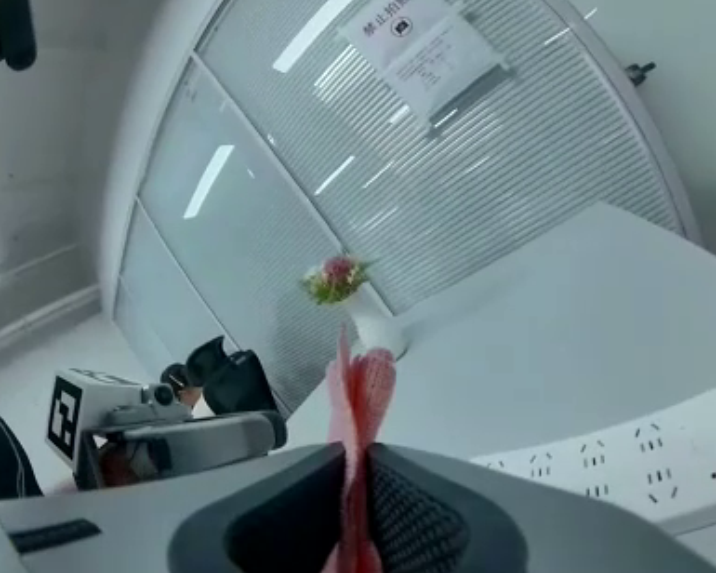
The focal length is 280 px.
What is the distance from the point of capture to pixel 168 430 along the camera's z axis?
13.9 centimetres

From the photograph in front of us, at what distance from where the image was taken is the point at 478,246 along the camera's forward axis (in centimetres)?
94.3

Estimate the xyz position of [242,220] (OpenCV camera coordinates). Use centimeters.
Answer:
(-60.8, -35.4, 141.6)

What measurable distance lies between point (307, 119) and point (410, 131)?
434 mm

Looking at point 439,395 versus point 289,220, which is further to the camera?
point 289,220

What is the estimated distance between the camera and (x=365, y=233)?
1.139 meters

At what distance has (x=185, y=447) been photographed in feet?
0.451

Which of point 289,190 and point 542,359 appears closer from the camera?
point 542,359

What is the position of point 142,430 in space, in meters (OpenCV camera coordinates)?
(-0.140, 0.091, 0.141)

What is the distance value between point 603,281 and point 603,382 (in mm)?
224

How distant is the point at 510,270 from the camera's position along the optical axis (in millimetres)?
710

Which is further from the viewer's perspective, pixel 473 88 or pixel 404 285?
pixel 404 285

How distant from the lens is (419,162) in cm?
94.9

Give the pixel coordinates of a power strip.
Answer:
(646, 462)

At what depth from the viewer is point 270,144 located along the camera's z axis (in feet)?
3.859

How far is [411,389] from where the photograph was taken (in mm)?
512

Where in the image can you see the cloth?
(356, 473)

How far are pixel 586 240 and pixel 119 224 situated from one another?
307.4cm

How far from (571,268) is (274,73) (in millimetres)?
1308
